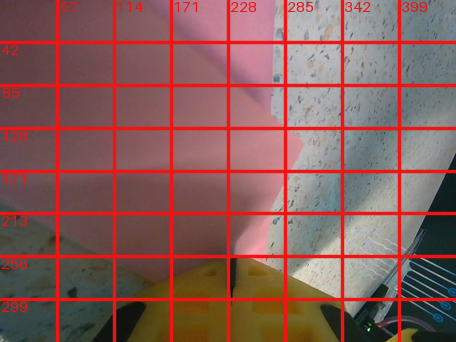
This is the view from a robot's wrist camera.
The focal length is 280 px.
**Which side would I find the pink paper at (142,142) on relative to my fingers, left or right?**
Left.

